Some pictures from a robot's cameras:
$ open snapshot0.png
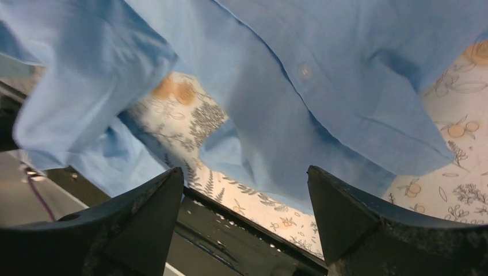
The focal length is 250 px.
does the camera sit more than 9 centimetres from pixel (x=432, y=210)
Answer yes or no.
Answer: yes
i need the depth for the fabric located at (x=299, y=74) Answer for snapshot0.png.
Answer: about 18.0 centimetres
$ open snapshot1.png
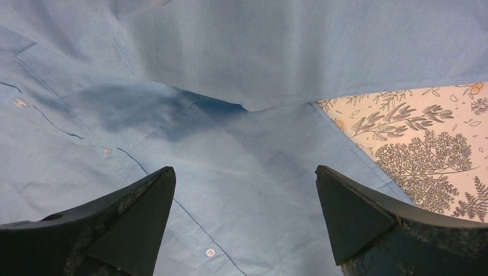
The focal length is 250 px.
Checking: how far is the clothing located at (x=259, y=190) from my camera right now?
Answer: about 28.9 centimetres
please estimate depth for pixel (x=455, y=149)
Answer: about 27.3 centimetres
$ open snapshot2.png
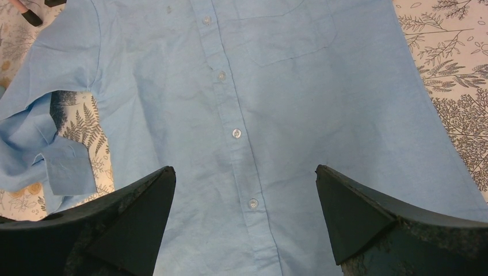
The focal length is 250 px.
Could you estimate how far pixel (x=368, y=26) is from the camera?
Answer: about 30.2 centimetres
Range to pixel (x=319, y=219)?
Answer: about 28.5 centimetres
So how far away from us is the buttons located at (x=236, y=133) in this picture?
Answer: about 32.5 centimetres
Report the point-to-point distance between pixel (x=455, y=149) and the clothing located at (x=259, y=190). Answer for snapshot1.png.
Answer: about 22.3 centimetres
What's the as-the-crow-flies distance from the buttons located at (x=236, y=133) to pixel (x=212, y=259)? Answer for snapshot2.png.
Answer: about 16.1 centimetres
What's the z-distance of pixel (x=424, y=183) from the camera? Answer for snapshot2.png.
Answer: about 26.3 centimetres
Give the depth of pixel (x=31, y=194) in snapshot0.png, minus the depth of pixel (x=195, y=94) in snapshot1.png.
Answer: 23.5 centimetres
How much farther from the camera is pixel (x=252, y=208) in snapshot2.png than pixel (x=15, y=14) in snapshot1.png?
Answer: 9.3 centimetres
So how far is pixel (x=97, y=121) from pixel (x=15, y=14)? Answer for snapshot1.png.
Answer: about 11.2 centimetres
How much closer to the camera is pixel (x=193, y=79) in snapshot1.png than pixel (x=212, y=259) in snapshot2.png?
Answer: 4.9 centimetres
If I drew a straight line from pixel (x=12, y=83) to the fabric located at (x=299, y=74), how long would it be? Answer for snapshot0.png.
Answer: about 56.0 centimetres
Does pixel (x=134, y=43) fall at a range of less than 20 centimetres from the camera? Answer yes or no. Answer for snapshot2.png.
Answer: no
